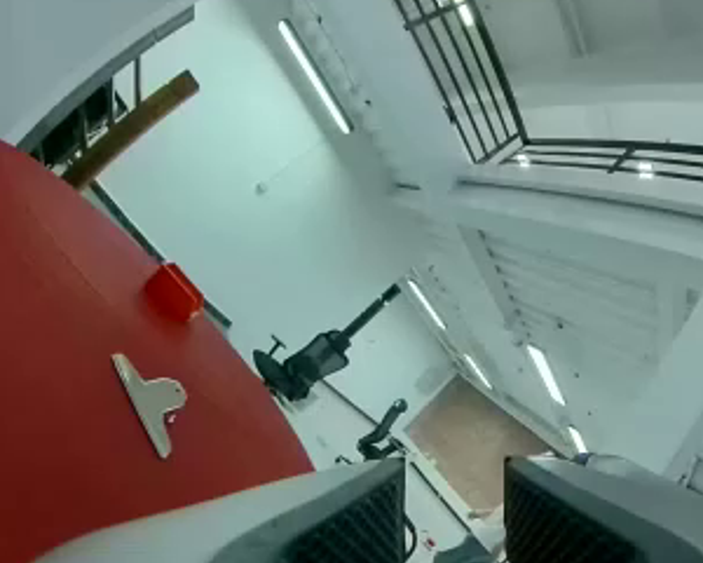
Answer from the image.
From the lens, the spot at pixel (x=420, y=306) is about 5.36m away.
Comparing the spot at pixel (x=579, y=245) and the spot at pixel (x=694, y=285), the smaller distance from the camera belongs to the spot at pixel (x=694, y=285).
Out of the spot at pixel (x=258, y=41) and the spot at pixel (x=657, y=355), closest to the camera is the spot at pixel (x=657, y=355).
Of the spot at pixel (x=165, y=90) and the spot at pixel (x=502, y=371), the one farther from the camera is the spot at pixel (x=502, y=371).
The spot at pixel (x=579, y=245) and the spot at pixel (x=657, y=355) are 1.34m apart.
